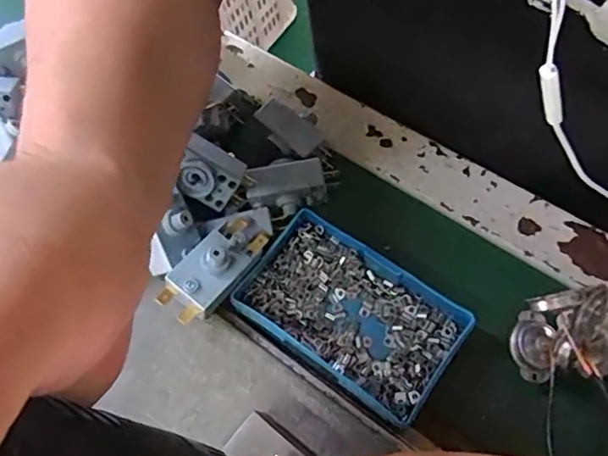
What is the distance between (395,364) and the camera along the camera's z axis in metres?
0.297

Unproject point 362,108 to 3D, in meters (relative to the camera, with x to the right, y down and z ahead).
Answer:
(0.038, -0.079, 0.368)

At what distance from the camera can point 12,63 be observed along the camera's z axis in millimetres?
357

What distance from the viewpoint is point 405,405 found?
0.282 meters

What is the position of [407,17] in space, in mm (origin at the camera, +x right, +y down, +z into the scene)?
(65, -131, 346)

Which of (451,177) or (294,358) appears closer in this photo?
(294,358)

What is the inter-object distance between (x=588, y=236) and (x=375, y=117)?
0.484 ft

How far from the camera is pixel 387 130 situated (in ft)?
1.183

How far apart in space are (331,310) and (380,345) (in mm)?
34

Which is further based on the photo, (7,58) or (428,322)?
(7,58)

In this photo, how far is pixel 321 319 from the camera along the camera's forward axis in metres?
0.315

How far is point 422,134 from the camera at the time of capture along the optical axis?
0.357 m

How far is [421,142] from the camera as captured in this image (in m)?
0.353

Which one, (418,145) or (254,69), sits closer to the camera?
(418,145)

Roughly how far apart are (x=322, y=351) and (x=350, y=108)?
0.161 metres

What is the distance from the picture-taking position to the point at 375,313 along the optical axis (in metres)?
0.314

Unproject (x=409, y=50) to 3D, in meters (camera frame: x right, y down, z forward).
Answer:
(0.067, -0.113, 0.352)

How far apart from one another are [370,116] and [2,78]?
23.9 centimetres

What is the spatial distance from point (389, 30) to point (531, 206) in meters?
0.142

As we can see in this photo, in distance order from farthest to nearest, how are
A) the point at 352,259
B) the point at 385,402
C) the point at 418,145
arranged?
1. the point at 418,145
2. the point at 352,259
3. the point at 385,402

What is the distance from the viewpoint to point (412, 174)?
347mm

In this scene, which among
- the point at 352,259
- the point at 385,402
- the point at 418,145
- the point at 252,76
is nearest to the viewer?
the point at 385,402

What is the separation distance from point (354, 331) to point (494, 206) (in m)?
0.113
